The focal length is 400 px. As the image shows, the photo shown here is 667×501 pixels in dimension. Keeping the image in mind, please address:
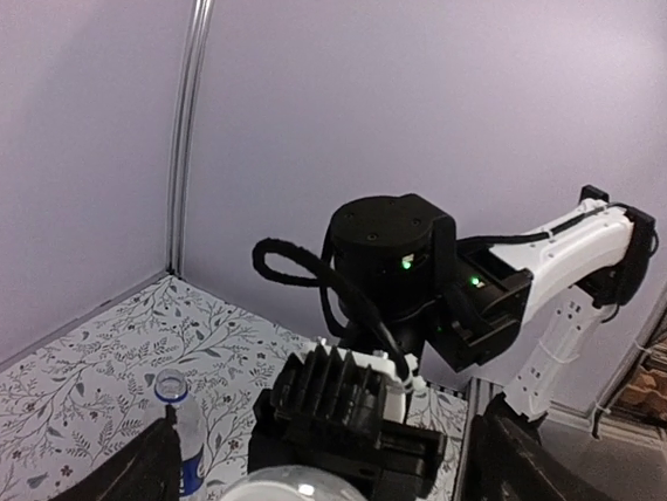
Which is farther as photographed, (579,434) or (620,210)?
(579,434)

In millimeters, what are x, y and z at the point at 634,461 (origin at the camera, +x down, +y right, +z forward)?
(431, 609, 570)

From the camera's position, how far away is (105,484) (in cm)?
6.1

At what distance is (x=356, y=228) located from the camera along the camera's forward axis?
8.43 inches

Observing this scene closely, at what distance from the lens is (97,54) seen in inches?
20.74

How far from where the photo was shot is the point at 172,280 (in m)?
0.858

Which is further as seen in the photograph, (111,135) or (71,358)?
(111,135)

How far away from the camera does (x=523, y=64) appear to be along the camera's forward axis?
0.550 m

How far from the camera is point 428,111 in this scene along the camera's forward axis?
0.634 m

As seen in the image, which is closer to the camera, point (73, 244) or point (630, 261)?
point (630, 261)

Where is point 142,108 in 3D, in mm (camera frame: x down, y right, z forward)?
(-273, -369, 676)

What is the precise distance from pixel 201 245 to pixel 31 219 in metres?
0.427

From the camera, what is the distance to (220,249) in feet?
2.899

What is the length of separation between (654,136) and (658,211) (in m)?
0.130

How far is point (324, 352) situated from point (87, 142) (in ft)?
2.143

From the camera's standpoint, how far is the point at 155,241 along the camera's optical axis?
2.813 feet

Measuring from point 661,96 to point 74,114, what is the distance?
972 mm

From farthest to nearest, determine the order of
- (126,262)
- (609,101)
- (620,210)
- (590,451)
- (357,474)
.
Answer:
(126,262) → (590,451) → (609,101) → (620,210) → (357,474)

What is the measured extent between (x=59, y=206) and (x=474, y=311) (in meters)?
0.652

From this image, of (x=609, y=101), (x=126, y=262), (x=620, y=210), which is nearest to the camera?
(x=620, y=210)

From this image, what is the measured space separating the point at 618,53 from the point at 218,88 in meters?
0.758

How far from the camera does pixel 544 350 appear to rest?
1.462ft

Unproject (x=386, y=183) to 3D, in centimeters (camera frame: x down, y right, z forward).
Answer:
(-11.9, 9.5, 69.9)
